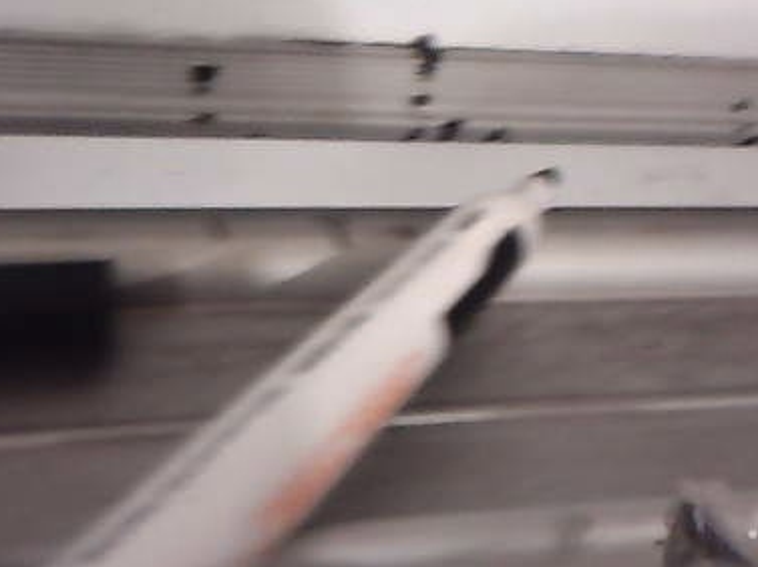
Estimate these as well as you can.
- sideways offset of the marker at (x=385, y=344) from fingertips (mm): right by 8
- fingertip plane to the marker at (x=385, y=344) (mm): 26
